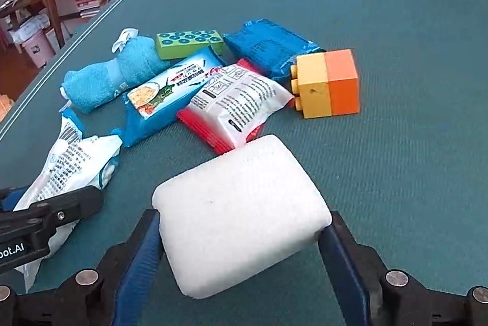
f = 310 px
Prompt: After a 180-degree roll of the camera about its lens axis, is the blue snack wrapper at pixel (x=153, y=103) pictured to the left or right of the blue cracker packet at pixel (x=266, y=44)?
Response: Right

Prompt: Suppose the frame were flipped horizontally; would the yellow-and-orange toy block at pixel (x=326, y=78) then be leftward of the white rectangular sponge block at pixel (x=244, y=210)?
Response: Yes

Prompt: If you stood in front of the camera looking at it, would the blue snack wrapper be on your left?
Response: No

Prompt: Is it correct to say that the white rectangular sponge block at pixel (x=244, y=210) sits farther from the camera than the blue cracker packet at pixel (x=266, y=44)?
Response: No

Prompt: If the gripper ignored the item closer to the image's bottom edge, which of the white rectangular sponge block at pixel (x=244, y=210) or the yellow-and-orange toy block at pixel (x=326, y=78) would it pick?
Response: The yellow-and-orange toy block

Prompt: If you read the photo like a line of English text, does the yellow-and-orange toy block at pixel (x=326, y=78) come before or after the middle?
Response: After

